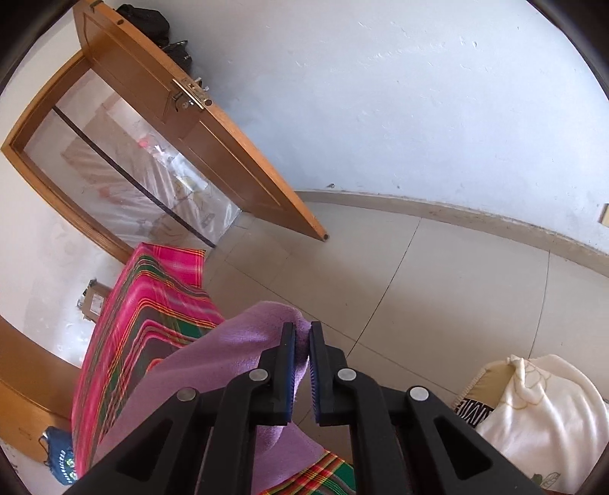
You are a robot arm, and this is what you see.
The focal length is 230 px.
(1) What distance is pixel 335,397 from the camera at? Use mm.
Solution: Roughly 69 mm
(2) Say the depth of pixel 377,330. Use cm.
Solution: Roughly 75.6 cm
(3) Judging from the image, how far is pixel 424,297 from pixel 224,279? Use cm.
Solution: Roughly 120.9 cm
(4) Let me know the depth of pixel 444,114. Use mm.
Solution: Roughly 439 mm
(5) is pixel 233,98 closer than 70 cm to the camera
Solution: No
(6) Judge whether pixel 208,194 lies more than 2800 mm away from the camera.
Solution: No
